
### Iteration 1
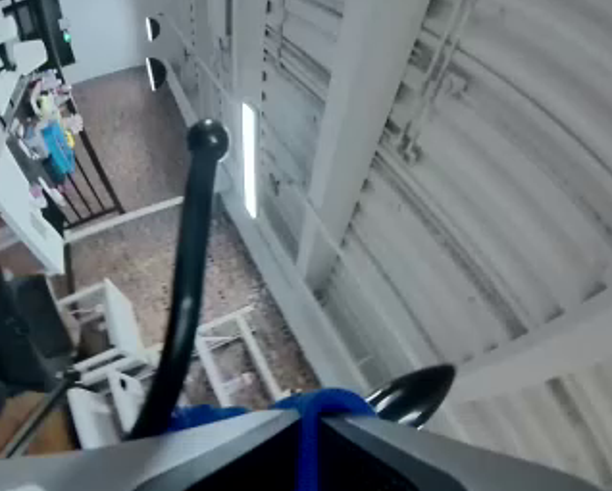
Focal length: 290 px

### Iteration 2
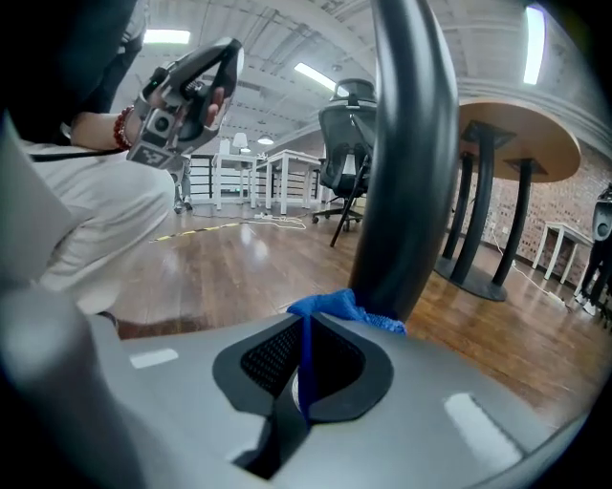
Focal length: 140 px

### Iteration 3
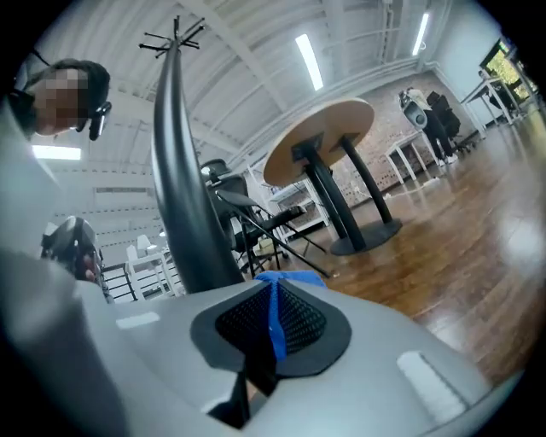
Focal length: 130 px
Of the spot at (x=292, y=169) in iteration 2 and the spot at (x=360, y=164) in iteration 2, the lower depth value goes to the spot at (x=360, y=164) in iteration 2.
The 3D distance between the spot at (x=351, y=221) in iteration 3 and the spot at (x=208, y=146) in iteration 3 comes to 3.51 m.
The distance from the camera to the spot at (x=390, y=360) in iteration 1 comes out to 2.62 m.
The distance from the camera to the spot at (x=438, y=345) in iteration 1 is 1.94 m.
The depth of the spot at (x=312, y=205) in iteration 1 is 2.20 m.
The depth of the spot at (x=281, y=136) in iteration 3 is 0.57 m.
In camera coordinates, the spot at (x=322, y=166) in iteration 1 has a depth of 1.90 m.
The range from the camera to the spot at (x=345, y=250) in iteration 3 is 0.79 m.
